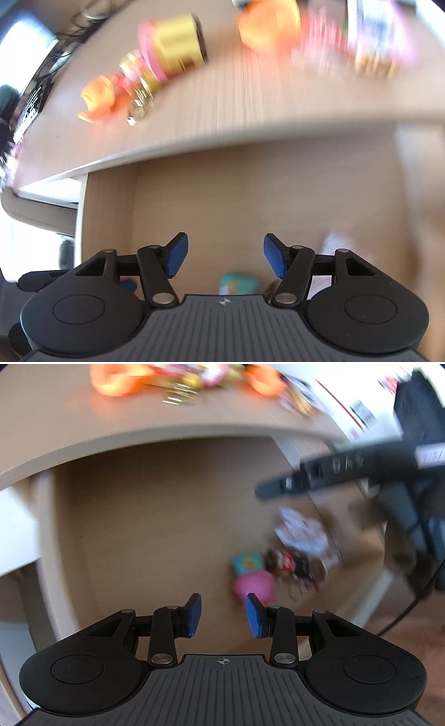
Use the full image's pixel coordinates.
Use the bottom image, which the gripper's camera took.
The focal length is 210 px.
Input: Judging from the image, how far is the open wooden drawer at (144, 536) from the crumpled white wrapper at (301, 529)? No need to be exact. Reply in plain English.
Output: The 3D distance between the open wooden drawer at (144, 536) and the crumpled white wrapper at (301, 529) comes to 21 cm.
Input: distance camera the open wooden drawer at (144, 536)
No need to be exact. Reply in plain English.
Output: The open wooden drawer at (144, 536) lies at roughly 23 cm from the camera.
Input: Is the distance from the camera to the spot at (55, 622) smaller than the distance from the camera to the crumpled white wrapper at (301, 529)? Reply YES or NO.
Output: YES
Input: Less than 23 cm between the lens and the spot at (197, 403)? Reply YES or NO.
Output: YES
